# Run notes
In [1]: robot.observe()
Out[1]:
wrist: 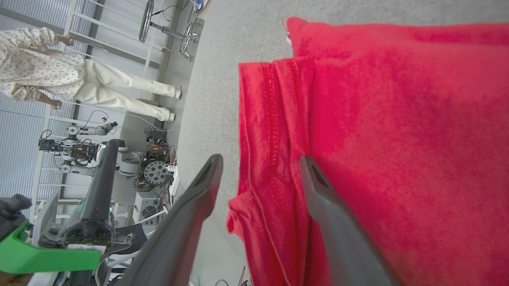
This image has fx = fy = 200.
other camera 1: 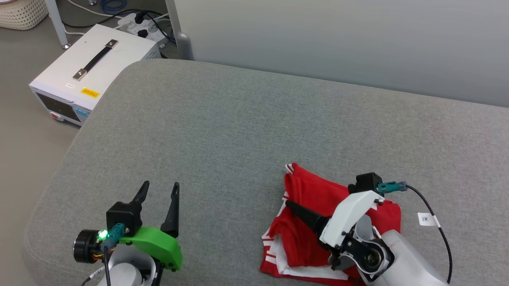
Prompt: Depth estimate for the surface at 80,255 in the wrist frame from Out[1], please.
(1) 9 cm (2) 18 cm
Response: (2)

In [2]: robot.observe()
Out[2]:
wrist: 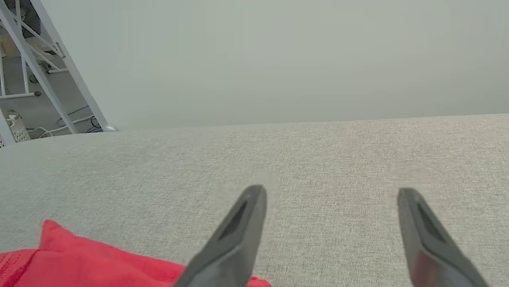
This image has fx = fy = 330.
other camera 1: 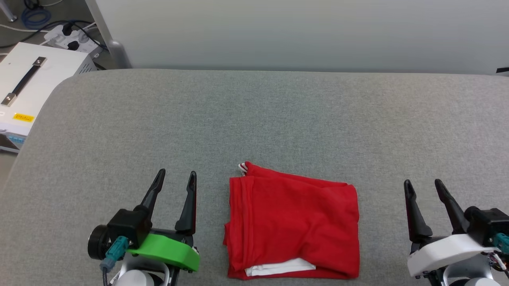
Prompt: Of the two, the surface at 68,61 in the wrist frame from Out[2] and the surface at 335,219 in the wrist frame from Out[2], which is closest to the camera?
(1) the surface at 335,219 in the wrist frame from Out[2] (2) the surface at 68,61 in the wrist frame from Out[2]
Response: (1)

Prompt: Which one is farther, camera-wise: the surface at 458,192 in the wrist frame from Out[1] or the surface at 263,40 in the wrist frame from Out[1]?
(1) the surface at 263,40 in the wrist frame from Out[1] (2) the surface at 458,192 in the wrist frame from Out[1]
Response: (1)

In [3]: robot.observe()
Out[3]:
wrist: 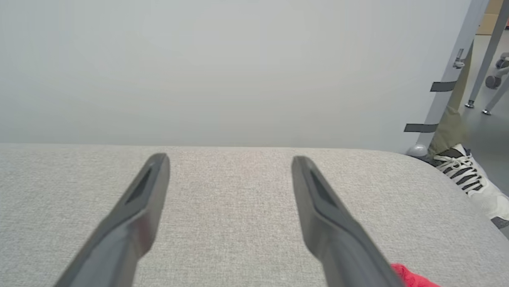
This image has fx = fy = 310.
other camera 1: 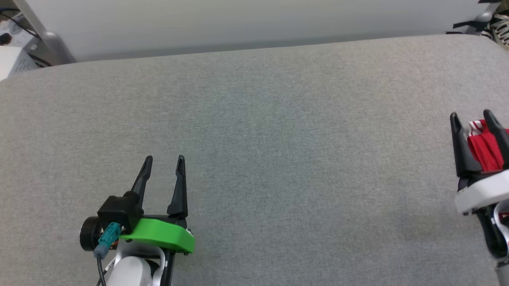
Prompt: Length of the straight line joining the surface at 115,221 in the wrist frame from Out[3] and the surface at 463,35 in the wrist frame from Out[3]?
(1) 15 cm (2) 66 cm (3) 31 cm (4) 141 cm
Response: (2)

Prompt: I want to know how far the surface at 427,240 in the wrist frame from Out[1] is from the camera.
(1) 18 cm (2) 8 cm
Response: (2)

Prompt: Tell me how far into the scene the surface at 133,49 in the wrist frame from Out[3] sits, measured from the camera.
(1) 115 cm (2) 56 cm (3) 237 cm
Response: (2)

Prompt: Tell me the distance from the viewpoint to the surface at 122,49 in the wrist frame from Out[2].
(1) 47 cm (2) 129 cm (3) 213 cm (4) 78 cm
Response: (4)

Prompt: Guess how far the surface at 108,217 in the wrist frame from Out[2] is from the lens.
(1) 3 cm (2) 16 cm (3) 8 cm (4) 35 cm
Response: (4)

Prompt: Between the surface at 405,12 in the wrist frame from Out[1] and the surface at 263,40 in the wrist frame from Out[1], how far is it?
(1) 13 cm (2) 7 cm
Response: (1)

